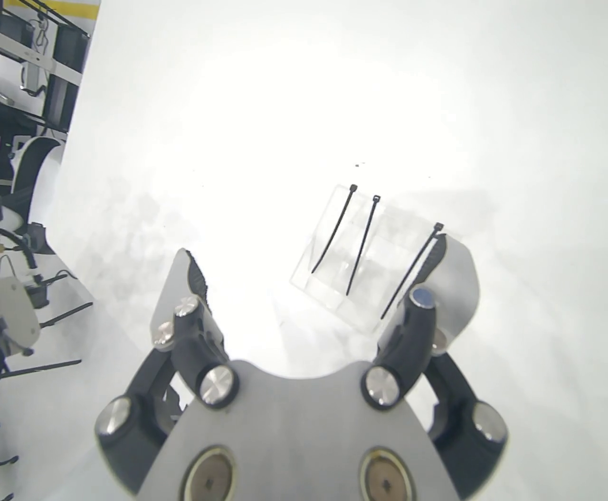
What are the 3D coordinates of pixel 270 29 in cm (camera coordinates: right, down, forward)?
(-5.3, -22.1, 22.7)

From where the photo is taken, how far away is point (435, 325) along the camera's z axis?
70mm

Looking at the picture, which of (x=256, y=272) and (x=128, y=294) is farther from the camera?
(x=128, y=294)

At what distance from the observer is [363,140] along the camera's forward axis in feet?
0.65

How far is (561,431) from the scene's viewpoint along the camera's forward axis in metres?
0.15

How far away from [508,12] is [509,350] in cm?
25.1

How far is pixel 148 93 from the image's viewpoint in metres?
0.30

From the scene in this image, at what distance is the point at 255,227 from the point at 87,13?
2575 mm

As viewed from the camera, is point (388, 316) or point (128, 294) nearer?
point (388, 316)

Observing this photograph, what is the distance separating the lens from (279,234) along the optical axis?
0.771ft

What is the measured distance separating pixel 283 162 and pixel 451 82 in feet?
0.53

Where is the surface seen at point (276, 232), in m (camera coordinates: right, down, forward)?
(-0.048, -0.002, 0.236)

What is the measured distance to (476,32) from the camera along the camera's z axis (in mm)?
162

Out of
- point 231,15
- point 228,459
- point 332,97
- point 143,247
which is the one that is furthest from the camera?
point 143,247

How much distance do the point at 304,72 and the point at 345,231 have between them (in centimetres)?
16.9

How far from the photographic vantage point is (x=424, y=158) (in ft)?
0.58

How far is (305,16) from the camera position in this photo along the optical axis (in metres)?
0.21

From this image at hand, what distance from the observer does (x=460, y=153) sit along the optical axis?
16.8 cm

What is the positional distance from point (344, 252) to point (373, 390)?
15.4 cm

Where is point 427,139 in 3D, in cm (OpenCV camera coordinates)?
(9.0, -8.0, 17.7)

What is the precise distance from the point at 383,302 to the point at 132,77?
464 millimetres

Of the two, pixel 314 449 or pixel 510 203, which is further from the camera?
pixel 510 203

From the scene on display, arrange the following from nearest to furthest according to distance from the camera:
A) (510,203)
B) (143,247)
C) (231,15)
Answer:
(510,203) → (231,15) → (143,247)
